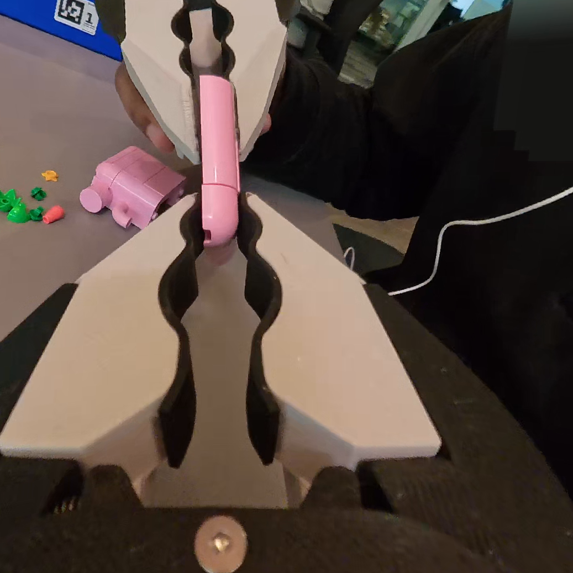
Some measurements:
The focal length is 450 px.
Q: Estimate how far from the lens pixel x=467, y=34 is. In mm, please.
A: I'd estimate 354 mm.
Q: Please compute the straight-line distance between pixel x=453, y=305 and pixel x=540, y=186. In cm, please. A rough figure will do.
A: About 9 cm apart.
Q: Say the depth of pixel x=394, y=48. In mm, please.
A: 4872 mm from the camera.
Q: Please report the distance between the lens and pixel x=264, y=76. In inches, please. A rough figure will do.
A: About 6 in.
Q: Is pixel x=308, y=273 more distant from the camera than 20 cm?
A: no
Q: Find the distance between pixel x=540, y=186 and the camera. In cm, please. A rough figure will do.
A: Around 27 cm.
